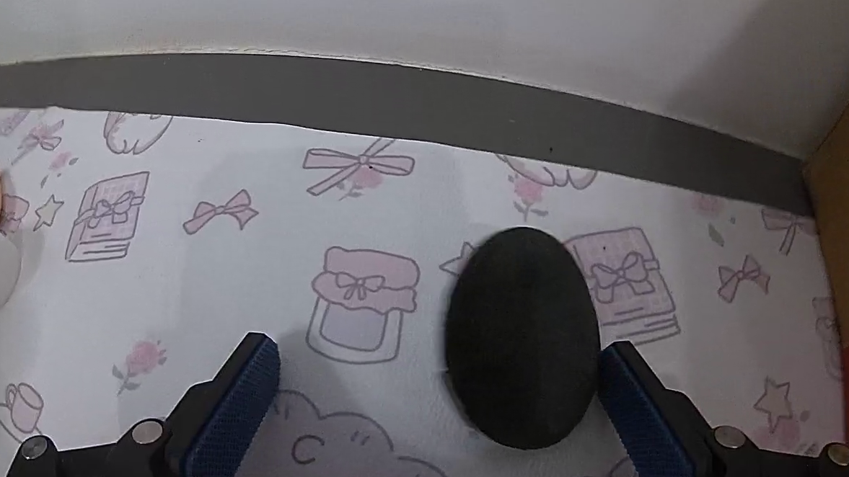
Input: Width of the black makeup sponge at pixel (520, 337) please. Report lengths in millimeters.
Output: 42 millimeters
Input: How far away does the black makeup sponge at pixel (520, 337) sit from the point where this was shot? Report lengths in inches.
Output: 4.2 inches
